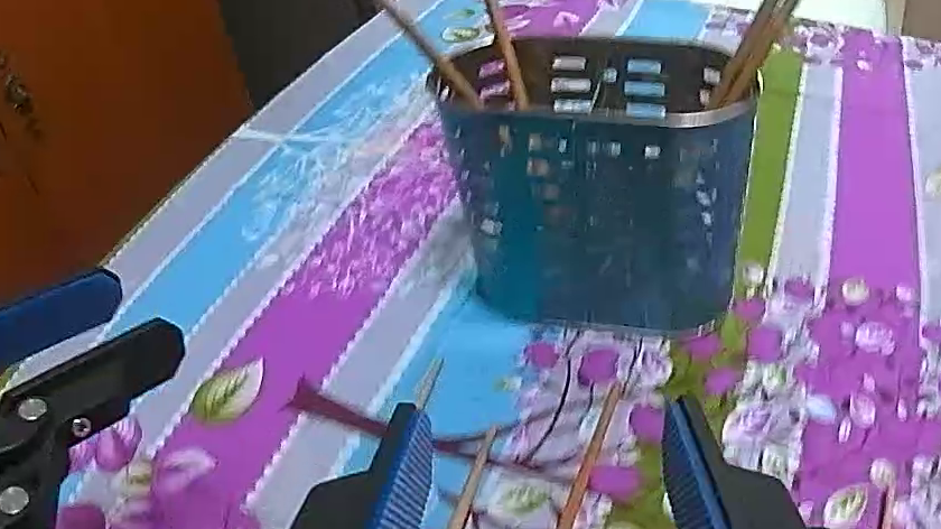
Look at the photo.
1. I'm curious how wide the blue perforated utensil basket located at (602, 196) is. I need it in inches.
5.5 in.
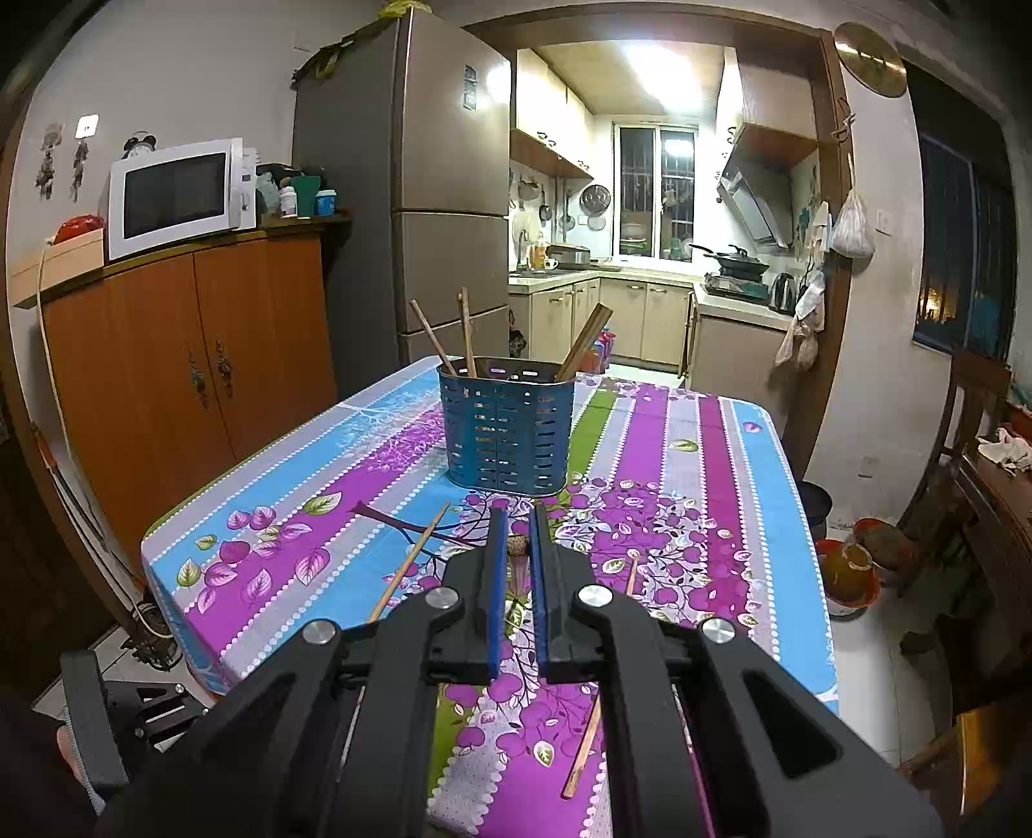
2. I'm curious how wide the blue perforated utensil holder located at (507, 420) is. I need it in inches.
5.5 in.
